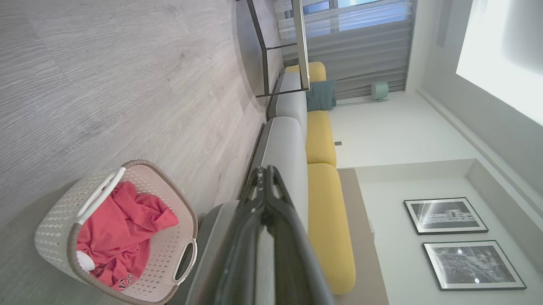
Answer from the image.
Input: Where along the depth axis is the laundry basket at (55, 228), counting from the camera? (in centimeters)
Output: The depth is 31.0 centimeters.
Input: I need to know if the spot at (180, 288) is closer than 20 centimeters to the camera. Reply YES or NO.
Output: NO.
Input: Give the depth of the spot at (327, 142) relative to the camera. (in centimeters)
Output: Maybe 246.9 centimeters.
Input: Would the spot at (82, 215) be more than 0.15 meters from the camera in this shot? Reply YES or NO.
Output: YES.
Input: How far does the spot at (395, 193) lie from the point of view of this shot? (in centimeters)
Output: It's about 255.3 centimeters away.
